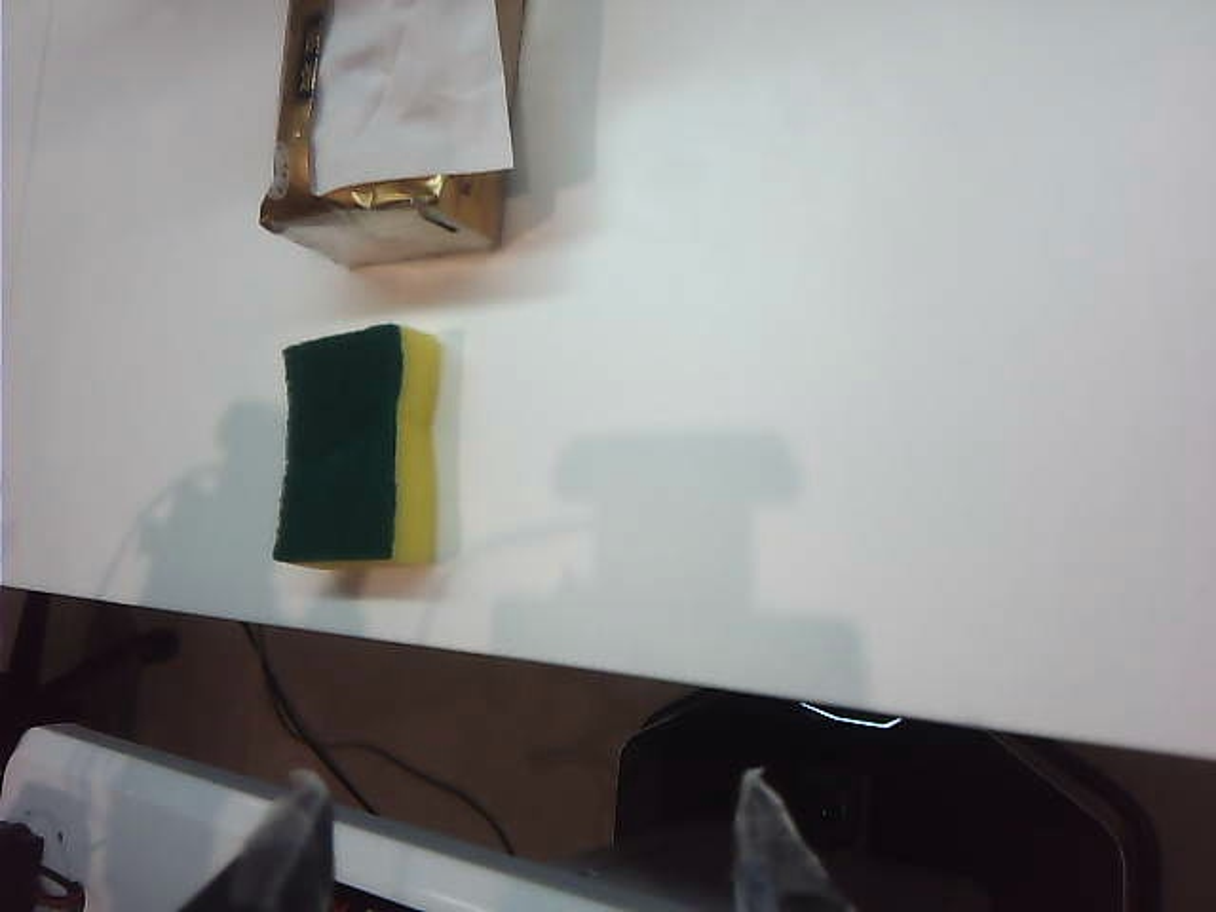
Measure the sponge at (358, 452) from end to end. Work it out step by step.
Real span ≈ 10.1 cm
Edges: (355, 563), (363, 329)
Span in pixels = √((363 - 355)² + (563 - 329)²) = 234 px
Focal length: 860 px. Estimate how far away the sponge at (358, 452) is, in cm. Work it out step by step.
Depth = focal length × real span / span in pixels = 860 × 10.1 / 234 = 37.1 cm
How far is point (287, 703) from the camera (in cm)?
159.2
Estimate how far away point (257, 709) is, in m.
1.64
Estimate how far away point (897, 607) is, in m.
0.28
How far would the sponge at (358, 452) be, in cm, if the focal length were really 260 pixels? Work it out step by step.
Depth = focal length × real span / span in pixels = 260 × 10.1 / 234 = 11.2 cm
